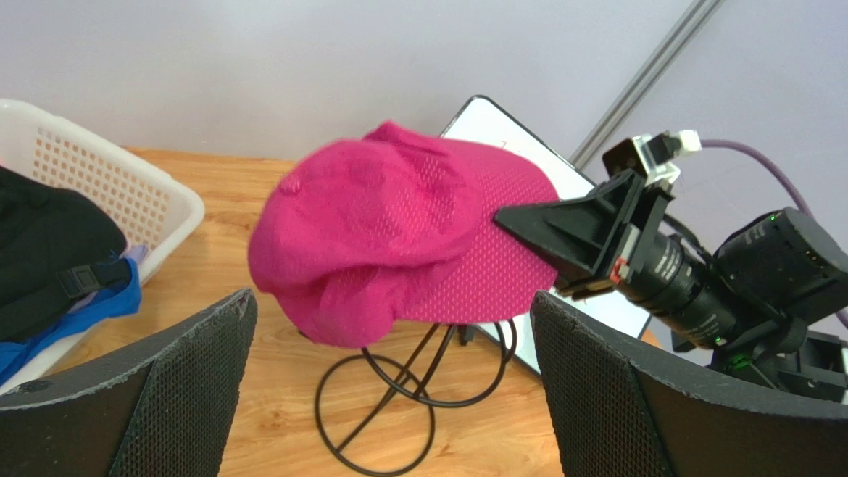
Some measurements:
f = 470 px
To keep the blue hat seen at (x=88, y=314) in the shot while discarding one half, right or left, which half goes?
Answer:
right
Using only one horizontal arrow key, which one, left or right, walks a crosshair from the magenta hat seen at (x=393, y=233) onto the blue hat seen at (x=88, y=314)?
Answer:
left
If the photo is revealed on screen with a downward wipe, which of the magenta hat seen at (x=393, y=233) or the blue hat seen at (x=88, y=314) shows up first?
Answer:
the magenta hat
